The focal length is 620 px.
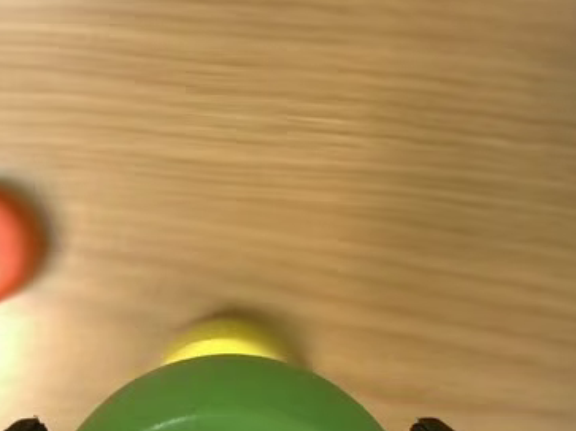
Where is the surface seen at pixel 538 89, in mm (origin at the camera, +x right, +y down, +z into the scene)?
(87, -44, 225)

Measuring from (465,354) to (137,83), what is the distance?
15.5cm

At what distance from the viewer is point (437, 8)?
220 mm

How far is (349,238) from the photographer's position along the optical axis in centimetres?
22.5

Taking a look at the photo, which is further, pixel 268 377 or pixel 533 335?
pixel 533 335

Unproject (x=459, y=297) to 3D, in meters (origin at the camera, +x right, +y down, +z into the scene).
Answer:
(0.062, 0.030, 0.230)

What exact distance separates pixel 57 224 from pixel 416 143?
0.433 feet

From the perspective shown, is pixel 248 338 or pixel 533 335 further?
pixel 533 335

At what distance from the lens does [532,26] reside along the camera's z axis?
0.223 m

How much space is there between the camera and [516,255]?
230mm

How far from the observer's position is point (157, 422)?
7.3 cm

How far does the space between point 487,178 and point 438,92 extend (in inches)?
1.39

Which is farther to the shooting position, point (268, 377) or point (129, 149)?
point (129, 149)

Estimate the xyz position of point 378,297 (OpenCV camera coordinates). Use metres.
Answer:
(0.032, 0.030, 0.228)

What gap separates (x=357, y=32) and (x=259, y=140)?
51mm

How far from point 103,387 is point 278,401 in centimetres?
16.7

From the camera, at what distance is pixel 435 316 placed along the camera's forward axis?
0.755 ft

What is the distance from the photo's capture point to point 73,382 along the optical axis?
22.3 centimetres

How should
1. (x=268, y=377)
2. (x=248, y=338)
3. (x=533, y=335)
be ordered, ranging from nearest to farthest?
(x=268, y=377)
(x=248, y=338)
(x=533, y=335)

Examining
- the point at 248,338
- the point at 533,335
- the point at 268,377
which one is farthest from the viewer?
the point at 533,335

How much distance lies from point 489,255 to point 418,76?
69mm

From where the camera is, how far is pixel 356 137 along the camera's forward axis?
8.75 inches

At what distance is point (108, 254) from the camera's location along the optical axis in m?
0.220
